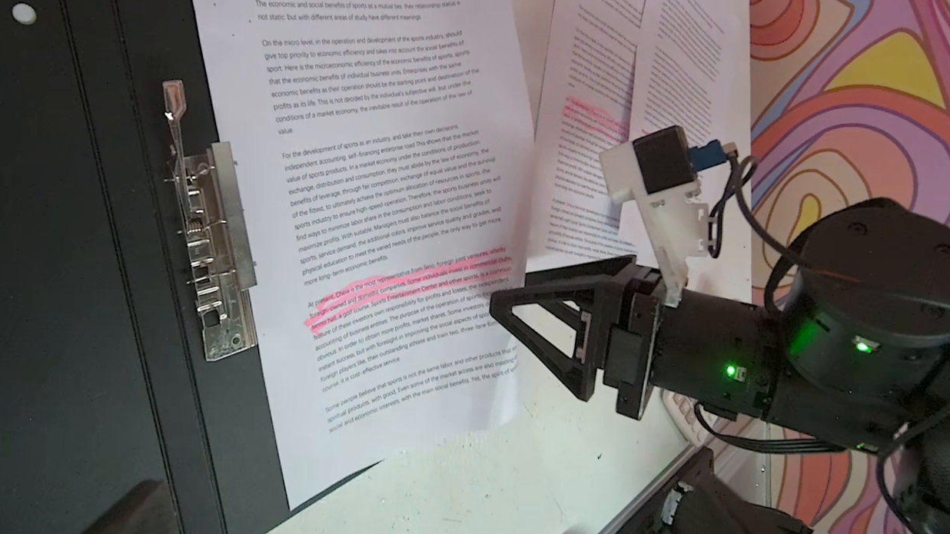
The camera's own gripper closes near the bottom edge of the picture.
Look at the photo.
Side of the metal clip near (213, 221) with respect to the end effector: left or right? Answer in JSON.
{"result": "left"}
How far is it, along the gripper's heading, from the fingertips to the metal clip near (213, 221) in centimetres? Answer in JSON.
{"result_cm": 17.2}
